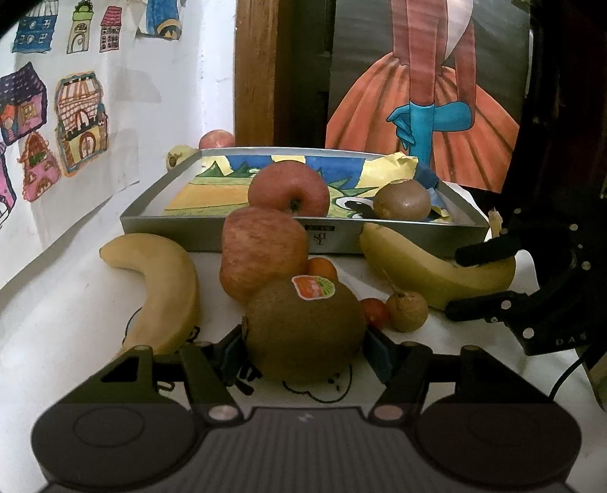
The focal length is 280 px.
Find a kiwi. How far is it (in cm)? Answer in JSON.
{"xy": [298, 339], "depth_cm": 12.3}
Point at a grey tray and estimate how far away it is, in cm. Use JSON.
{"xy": [197, 233], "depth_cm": 22.5}
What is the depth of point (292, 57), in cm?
56.4
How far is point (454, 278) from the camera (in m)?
0.179
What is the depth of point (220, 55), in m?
0.408
